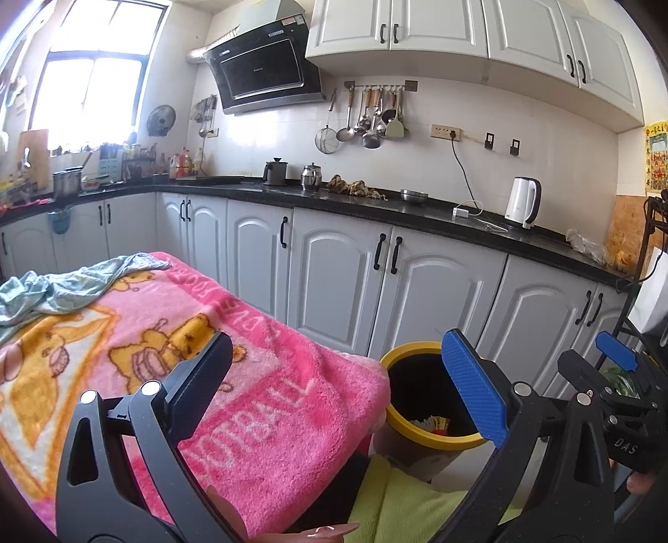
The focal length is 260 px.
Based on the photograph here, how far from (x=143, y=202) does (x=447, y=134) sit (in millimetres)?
1937

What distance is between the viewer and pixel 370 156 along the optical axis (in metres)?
1.331

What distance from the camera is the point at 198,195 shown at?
4.060 feet

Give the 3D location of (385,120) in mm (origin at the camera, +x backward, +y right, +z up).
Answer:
(-1181, 273, 764)

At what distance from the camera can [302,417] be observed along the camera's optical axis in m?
0.269

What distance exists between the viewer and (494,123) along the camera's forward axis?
980 mm

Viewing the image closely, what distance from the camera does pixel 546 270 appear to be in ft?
1.997

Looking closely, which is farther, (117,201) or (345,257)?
(117,201)

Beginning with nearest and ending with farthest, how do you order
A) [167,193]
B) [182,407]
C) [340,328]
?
[182,407] → [340,328] → [167,193]

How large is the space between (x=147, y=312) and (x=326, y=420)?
394 millimetres

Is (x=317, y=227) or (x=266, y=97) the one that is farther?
(x=266, y=97)

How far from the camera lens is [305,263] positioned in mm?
1016

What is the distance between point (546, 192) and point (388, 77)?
1061 millimetres

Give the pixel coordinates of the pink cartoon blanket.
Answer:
[234, 376]

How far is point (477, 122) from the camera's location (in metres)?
1.019

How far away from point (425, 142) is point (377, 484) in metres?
1.385

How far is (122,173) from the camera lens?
1472 mm

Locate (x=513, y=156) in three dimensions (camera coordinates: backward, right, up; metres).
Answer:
(-0.982, 0.910, 0.552)
